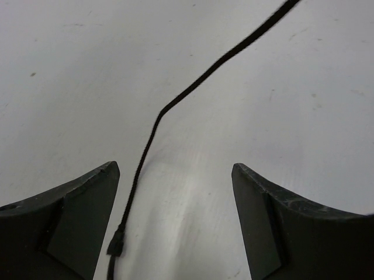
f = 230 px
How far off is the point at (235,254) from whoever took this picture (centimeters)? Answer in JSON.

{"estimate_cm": 21}

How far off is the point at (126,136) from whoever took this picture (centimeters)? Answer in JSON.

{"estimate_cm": 27}

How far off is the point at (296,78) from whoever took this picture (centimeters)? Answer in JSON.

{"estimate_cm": 29}

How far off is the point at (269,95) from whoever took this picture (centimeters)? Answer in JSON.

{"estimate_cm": 28}

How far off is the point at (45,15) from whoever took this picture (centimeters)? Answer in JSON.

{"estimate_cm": 39}

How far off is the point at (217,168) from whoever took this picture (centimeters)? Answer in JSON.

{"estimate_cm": 25}

